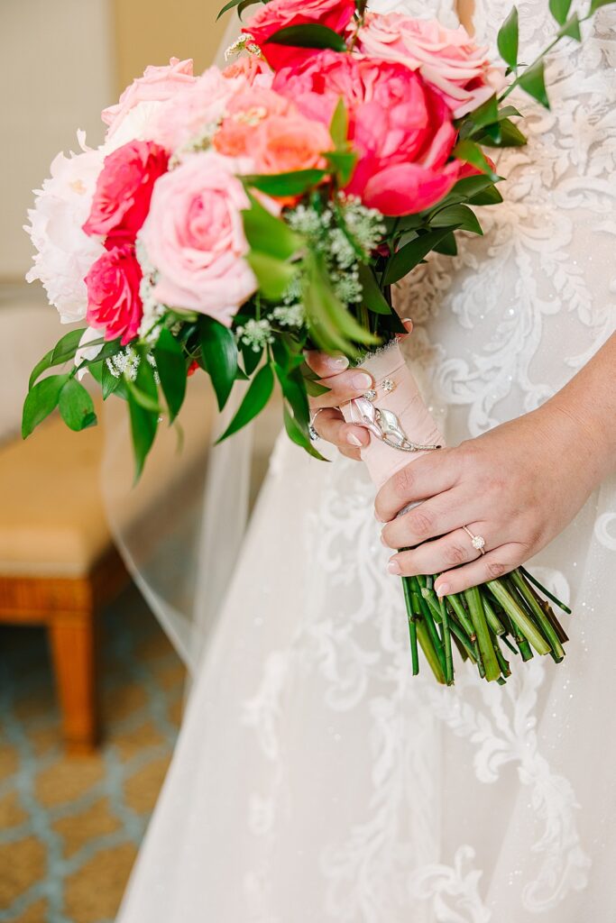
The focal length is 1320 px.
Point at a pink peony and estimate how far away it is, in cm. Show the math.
Pixel: (382, 126)
Endpoints: (312, 56), (445, 193)
Apparent span = sqrt((445 - 312)^2 + (193 - 56)^2) = 191 px
Real span ≈ 12.0 cm
Distance from the camera = focal length * real span / apparent span = 1320 * 12.0 / 191 = 82.9 cm
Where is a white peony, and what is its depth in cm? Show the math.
Pixel: (66, 230)
Endpoints: (62, 322), (78, 132)
Apparent span = sqrt((78 - 62)^2 + (322 - 132)^2) = 191 px
Real span ≈ 12.9 cm
Distance from the camera = focal length * real span / apparent span = 1320 * 12.9 / 191 = 89.2 cm
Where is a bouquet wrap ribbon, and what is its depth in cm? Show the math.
Pixel: (398, 406)
Endpoints: (390, 345), (394, 472)
Apparent span = sqrt((394 - 390)^2 + (472 - 345)^2) = 127 px
Real span ≈ 9.3 cm
Distance from the camera = focal length * real span / apparent span = 1320 * 9.3 / 127 = 96.7 cm
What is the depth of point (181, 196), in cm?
77.7
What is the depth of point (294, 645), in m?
1.17
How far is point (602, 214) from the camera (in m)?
1.01
